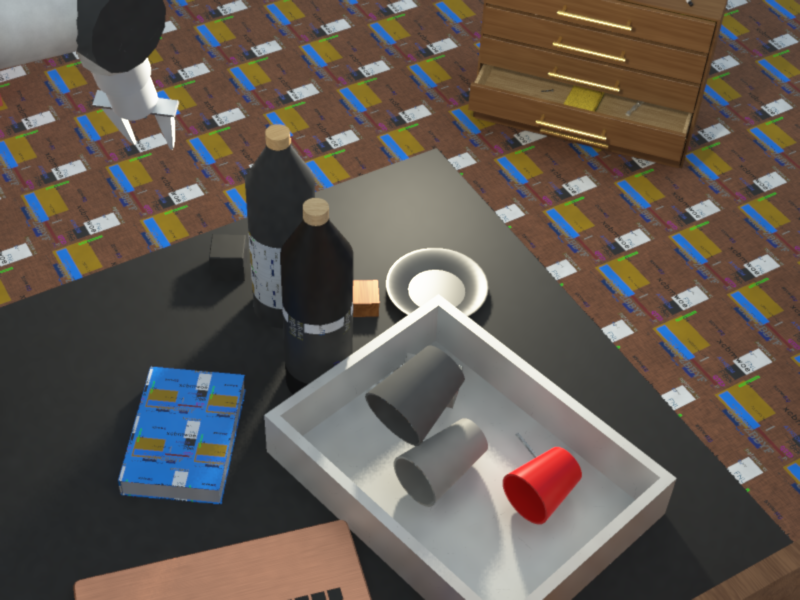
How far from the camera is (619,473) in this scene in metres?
1.60

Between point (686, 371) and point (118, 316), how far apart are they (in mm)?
1387

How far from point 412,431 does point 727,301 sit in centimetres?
148.2

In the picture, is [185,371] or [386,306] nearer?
[185,371]

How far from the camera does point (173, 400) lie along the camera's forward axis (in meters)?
1.65

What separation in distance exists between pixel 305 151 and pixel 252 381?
154.1 cm

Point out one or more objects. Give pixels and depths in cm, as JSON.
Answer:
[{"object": "plate", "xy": [437, 278], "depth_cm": 185.1}, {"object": "cup", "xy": [542, 484], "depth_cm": 153.5}]

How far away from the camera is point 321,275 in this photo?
1523 mm

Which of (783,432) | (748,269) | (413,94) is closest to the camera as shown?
(783,432)

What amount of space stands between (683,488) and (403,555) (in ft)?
1.25

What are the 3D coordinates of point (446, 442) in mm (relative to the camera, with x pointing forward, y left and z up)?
(1574, -56, -172)

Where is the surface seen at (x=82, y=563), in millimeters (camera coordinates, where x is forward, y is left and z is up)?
(1524, 372, -308)

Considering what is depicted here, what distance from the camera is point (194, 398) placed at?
1.66 meters

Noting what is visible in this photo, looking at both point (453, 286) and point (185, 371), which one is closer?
point (185, 371)

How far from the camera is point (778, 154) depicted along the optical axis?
10.621ft

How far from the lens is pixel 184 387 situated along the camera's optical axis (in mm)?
1668

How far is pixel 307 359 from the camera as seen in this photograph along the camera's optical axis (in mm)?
1631

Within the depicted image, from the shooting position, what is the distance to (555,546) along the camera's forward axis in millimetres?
1558
